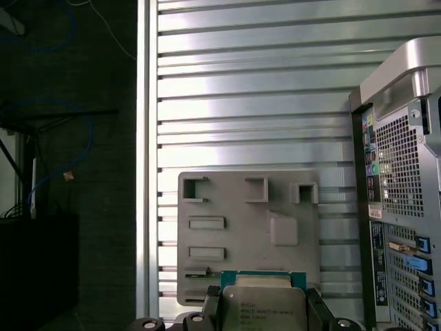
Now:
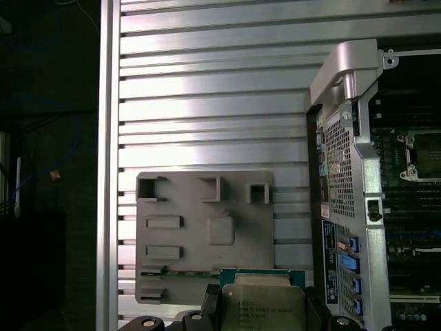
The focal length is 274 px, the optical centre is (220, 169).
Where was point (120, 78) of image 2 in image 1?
[158, 77]
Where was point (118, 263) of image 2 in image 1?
[158, 264]
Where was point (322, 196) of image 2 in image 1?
[371, 196]
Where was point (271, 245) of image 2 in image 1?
[317, 246]
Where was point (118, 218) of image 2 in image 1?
[158, 219]
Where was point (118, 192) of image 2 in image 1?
[158, 193]
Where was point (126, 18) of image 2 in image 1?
[163, 17]
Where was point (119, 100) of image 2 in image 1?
[157, 99]
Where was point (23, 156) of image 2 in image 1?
[37, 157]
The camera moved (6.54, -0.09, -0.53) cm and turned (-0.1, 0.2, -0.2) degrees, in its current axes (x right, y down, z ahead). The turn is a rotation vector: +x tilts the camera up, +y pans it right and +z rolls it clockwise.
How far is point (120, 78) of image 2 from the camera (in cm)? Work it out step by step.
Same point in image 1: (158, 77)
Lens distortion: small
With the camera's turn undone = (158, 77) rotated by (0.1, -0.2, 0.2) degrees = (157, 76)
Shift in x = 157 − 120 = 37 px
Pixels from centre = 157 − 220 = -63 px
Depth = (focal length × move right − pixels from centre × move ahead) / shift = (274 × 6.54 − (-63) × (-0.53)) / 37 = (1791.96 − 33.39) / 37 = 1758.57 / 37 = 47.5 cm
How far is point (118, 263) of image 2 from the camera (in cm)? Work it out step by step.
Same point in image 1: (158, 264)
Lens distortion: small
With the camera's turn undone = (158, 264) rotated by (0.1, -0.2, 0.2) degrees = (157, 263)
Shift in x = 157 − 118 = 39 px
Pixels from centre = 157 − 220 = -63 px
Depth = (focal length × move right − pixels from centre × move ahead) / shift = (274 × 6.54 − (-63) × (-0.53)) / 39 = (1791.96 − 33.39) / 39 = 1758.57 / 39 = 45.1 cm
